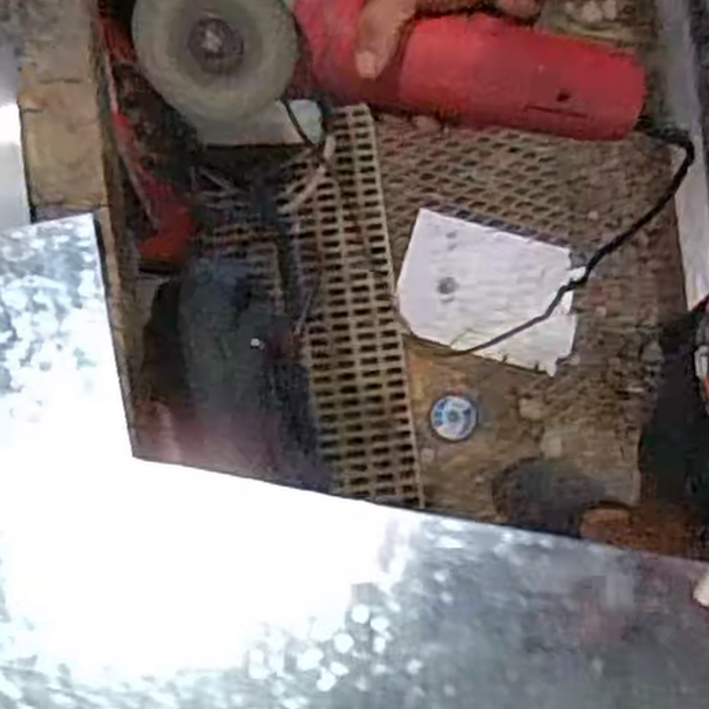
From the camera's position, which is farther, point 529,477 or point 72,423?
point 529,477

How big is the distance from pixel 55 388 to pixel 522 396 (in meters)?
0.961

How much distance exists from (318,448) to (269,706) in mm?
869

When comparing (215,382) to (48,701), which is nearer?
(48,701)

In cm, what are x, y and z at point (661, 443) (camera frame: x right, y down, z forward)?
(47.6, 13.7, 144.7)

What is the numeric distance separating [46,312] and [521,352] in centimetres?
95.8

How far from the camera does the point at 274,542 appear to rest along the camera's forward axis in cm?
59.8

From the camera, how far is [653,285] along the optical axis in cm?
144.9

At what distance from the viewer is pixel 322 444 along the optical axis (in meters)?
1.444

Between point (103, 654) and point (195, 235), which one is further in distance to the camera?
point (195, 235)

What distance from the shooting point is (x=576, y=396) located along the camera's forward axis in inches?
57.97

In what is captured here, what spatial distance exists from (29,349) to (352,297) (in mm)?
878

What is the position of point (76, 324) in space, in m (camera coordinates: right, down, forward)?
(-0.187, -0.021, 0.648)

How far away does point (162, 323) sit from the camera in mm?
1412

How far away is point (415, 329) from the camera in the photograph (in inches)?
58.95

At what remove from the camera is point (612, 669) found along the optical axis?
575 mm

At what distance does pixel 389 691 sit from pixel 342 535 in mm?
96

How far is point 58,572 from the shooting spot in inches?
23.83

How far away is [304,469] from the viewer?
142.7cm

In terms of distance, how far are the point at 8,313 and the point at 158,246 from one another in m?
0.785

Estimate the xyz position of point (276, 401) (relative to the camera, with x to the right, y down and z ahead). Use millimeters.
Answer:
(-116, 70, 1439)
